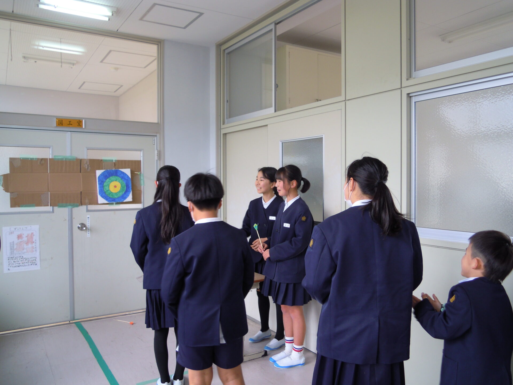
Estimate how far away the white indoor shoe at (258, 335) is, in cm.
368.0
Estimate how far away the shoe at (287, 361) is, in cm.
314.9
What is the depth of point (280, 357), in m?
3.207
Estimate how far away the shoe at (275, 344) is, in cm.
350.7
